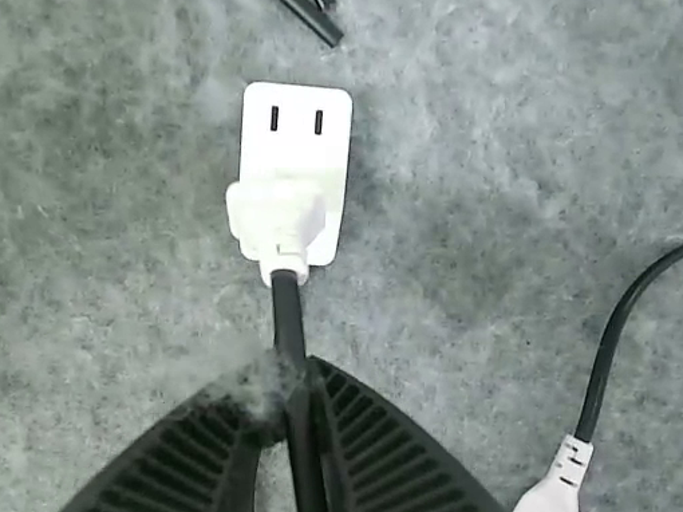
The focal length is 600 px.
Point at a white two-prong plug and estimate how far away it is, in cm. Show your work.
Position in the image: (285, 201)
Endpoints: (239, 180), (344, 191)
Apparent size = √((344 - 239)² + (191 - 180)²) = 106 px
Real size ≈ 3.0 cm
Depth = focal length · real size / apparent size = 600 · 3.0 / 106 = 17.0 cm
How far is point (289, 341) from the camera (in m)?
0.13
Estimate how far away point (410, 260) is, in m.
0.19
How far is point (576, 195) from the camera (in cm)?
19.3
